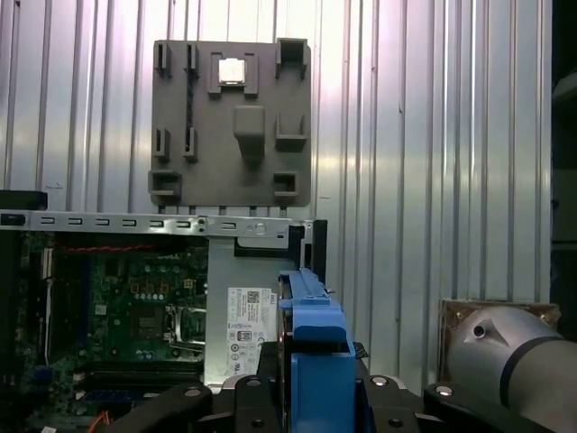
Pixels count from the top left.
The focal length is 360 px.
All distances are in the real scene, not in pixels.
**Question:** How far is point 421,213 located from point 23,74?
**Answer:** About 55.9 cm apart.

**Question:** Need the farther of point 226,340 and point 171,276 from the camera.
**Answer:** Point 171,276 is the more distant one.

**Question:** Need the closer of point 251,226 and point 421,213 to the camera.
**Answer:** Point 251,226, I think.

